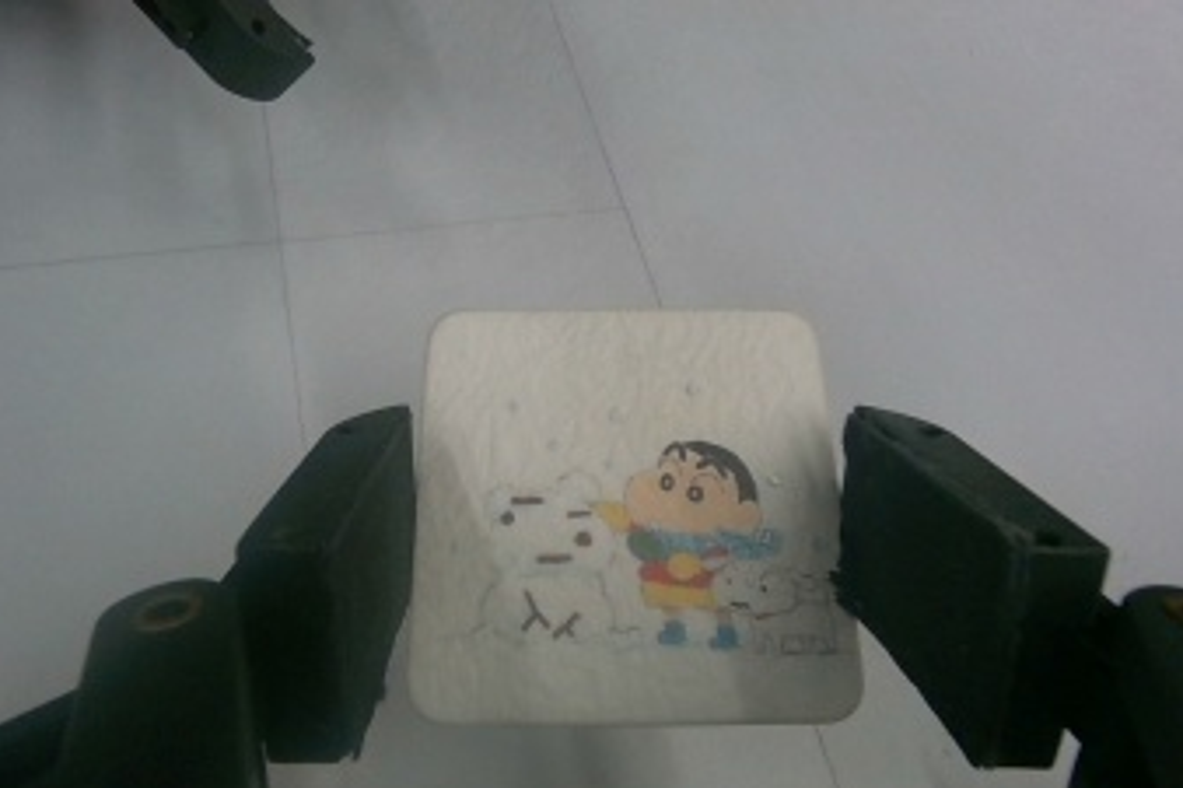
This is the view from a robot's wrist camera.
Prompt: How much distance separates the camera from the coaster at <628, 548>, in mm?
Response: roughly 86 millimeters

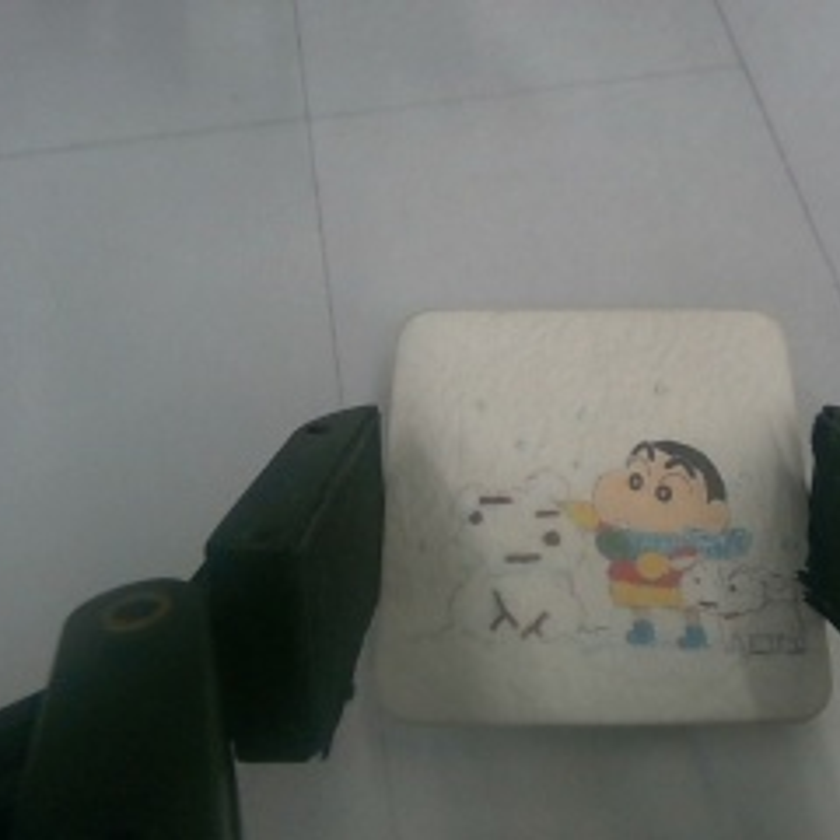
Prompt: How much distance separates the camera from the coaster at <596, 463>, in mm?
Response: roughly 89 millimeters

